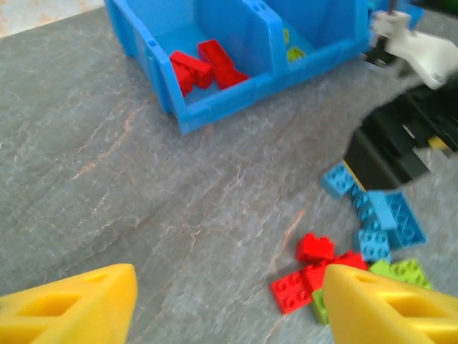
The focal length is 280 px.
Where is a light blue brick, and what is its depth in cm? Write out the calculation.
Position in the image: (338, 180)
Endpoints: (329, 171), (345, 193)
Apparent span = sqrt((345 - 329)^2 + (193 - 171)^2) = 27 px
True span ≈ 3.2 cm
Depth = focal length * true span / apparent span = 280 * 3.2 / 27 = 33.2 cm
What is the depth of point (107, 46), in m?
0.47
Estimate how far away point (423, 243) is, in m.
0.31
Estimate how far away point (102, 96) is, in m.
0.41
